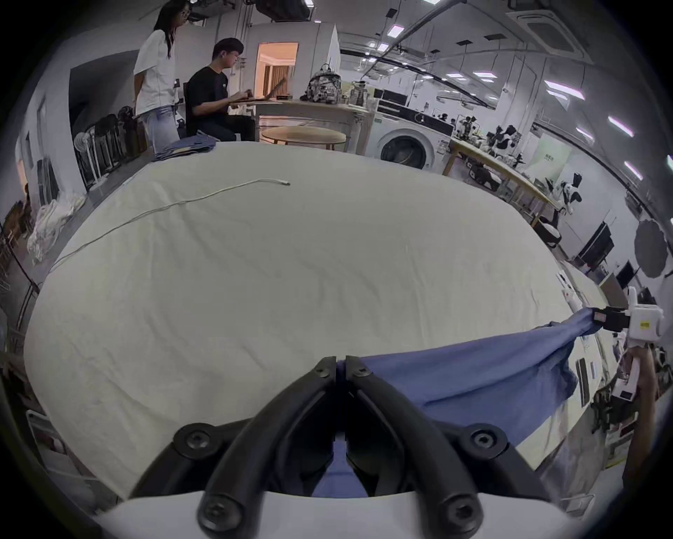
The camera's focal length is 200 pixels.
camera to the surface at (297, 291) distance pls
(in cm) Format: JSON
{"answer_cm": 29.5}
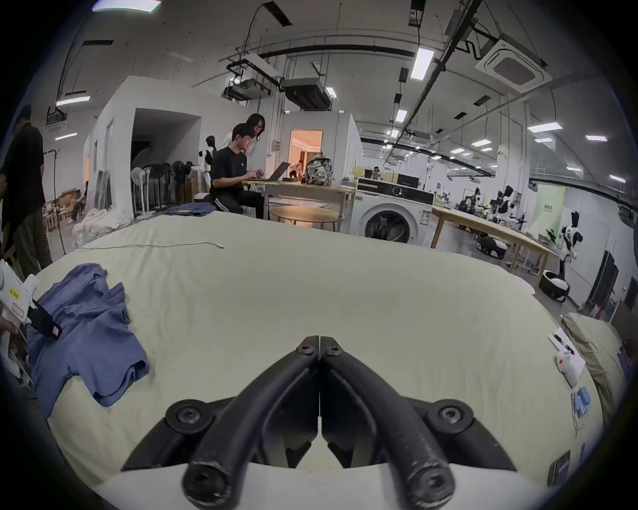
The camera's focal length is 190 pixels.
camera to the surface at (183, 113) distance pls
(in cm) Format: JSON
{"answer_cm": 287.3}
